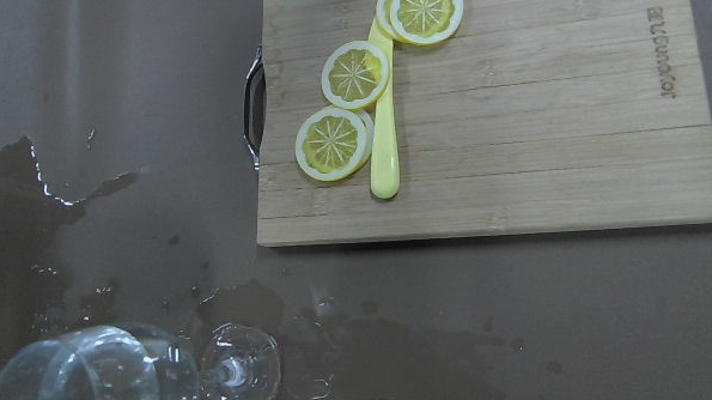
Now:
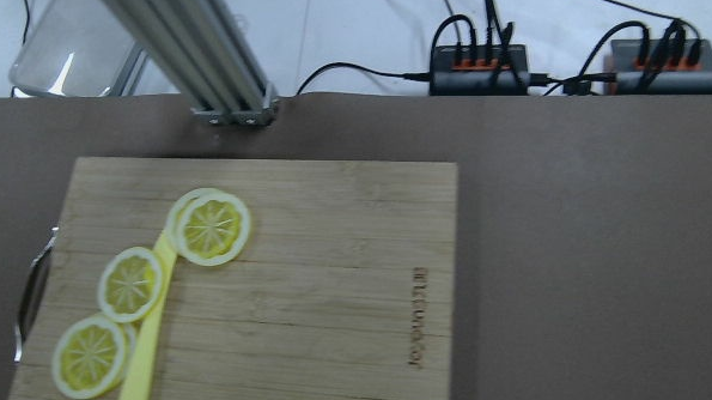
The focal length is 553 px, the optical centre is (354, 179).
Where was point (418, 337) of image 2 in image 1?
[666, 69]
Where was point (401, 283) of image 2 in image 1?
[636, 25]
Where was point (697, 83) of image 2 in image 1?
out of view
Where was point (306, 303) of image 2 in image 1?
[539, 61]
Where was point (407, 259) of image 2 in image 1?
[637, 2]
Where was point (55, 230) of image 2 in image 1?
[260, 46]
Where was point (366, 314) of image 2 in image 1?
[605, 59]
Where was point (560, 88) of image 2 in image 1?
out of view
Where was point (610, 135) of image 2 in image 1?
out of view
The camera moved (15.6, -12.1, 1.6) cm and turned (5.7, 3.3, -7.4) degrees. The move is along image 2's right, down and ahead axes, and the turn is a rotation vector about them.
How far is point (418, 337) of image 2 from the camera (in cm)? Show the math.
Match in image 1: (666, 69)
Lens distortion: small
Corrected for the turn = (666, 69) rotated by (-5.7, -3.3, 7.4) degrees = (630, 165)
Disparity in x = 630 - 418 = 212 px
Pixels from centre = 630 - 354 = 276 px
Depth = (focal length * move right - pixels from centre * move ahead) / disparity = (553 * 15.6 - 276 * 1.6) / 212 = (8626.8 - 441.6) / 212 = 8185.2 / 212 = 38.6 cm
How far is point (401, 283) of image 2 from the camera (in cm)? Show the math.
Match in image 1: (636, 25)
Lens distortion: small
Corrected for the turn = (636, 25) rotated by (-5.7, -3.3, 7.4) degrees = (605, 120)
Disparity in x = 605 - 401 = 204 px
Pixels from centre = 605 - 354 = 251 px
Depth = (focal length * move right - pixels from centre * move ahead) / disparity = (553 * 15.6 - 251 * 1.6) / 204 = (8626.8 - 401.6) / 204 = 8225.2 / 204 = 40.3 cm
